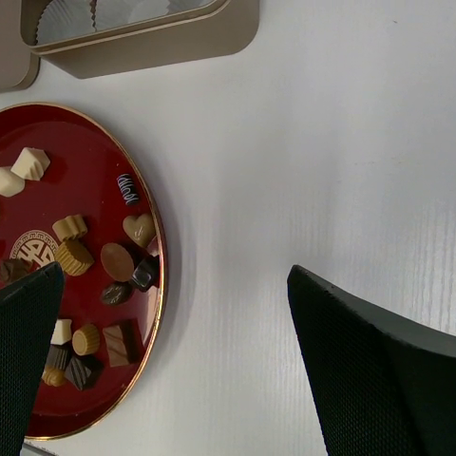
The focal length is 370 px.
Is the strip of image to the left of the red plate seen at (x=79, y=184) wider than the strip to its right?
Answer:
no
In a horizontally flipped, selfie-style version of this photo, is the red plate seen at (x=79, y=184) on the left or right?
Answer:
right
